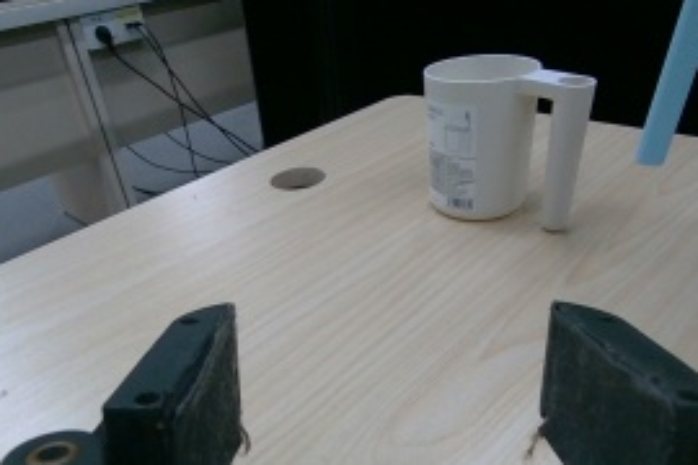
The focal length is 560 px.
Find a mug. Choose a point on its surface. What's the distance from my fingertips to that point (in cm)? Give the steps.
Where the fingertips would meet: at (396, 340), depth: about 11.4 cm
Mug: at (484, 89), depth: about 33.9 cm
Ahead = object depth - fingertip depth = 33.9 - 11.4 = 22.5 cm
Right of the fingertips: about 7.2 cm
Down from the fingertips: about -13.7 cm
Total distance = sqrt(ahead^2 + right^2 + down^2) = sqrt(22.5^2 + 7.2^2 + (-13.7)^2) = 27.3 cm
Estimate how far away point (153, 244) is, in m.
0.411
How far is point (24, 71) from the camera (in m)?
1.276
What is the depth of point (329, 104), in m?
1.367
